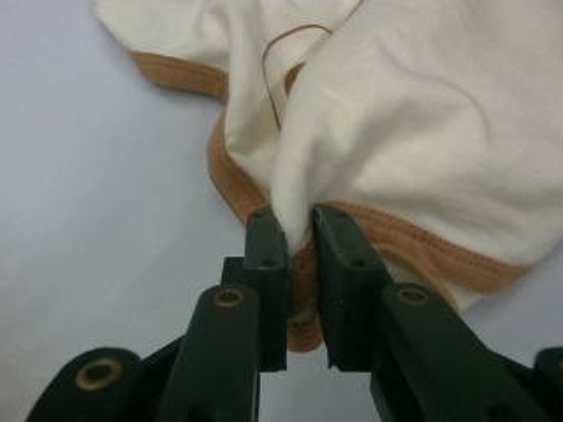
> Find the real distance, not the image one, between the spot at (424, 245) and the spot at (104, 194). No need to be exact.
about 126 millimetres
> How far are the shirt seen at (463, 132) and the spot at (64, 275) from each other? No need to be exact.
about 149 millimetres
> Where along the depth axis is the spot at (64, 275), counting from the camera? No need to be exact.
about 148 millimetres
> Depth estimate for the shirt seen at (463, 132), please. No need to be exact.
about 96 millimetres
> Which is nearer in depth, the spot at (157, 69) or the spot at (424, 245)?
the spot at (424, 245)
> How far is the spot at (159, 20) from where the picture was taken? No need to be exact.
about 170 millimetres
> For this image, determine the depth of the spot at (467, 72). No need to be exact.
about 106 millimetres
